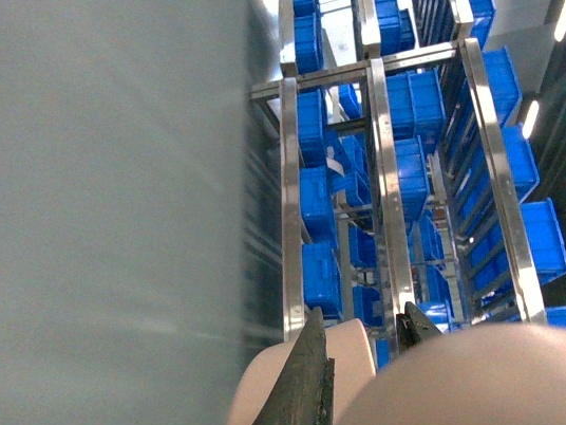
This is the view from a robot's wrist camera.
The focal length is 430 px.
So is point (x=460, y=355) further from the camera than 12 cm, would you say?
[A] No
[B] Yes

A

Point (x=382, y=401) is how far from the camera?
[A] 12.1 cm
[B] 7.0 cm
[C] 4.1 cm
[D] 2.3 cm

B

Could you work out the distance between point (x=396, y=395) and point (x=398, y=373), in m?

0.006 m.

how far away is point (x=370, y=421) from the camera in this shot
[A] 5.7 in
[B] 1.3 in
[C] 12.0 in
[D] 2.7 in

D

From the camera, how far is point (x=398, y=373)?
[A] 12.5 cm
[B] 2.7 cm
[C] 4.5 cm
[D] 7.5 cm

D

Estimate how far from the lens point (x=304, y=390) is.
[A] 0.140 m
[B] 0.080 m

B

